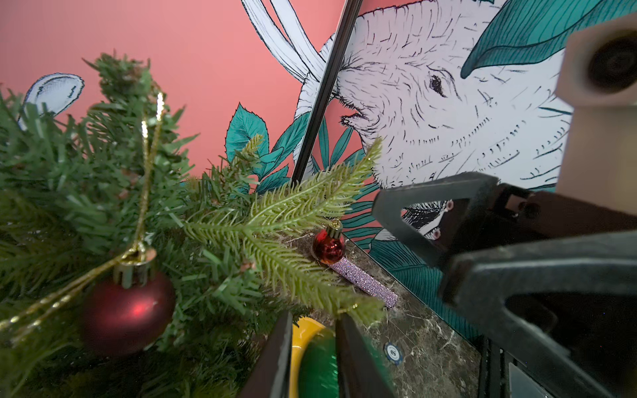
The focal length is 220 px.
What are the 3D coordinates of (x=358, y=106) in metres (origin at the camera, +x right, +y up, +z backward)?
(0.144, 0.255, -0.701)

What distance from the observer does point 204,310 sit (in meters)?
0.107

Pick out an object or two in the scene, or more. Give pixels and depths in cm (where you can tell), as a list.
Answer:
- tree [103,193]: 7.8 cm
- green ball [319,368]
- branch [292,209]: 13.3 cm

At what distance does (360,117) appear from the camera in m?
0.703

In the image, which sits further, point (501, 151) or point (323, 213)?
point (501, 151)

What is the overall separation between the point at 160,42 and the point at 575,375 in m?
0.584

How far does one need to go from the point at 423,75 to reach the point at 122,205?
670mm

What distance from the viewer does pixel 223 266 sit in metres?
0.092

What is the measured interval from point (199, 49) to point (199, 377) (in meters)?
0.524

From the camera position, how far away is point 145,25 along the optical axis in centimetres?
38.4

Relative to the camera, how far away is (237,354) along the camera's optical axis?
17.7 centimetres

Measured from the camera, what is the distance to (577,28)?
0.402m

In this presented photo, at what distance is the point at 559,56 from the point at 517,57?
62 millimetres

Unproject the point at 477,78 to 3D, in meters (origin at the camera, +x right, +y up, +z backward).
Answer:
(0.373, 0.242, -0.504)

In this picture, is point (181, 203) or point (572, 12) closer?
point (181, 203)

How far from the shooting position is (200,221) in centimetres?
12.9

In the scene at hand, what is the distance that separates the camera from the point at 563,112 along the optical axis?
0.430 m

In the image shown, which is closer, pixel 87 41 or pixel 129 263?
pixel 129 263
